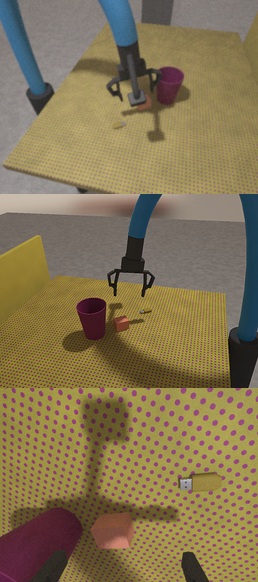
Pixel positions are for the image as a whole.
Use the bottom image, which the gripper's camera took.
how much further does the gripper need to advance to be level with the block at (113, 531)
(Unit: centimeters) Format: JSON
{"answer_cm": 7}
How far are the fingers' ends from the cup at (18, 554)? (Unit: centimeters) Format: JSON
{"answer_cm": 10}
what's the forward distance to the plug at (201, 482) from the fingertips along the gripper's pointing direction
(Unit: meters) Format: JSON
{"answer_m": 0.07}
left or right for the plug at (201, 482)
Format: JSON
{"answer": "right"}
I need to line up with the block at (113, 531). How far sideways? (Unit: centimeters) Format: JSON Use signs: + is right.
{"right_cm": -2}
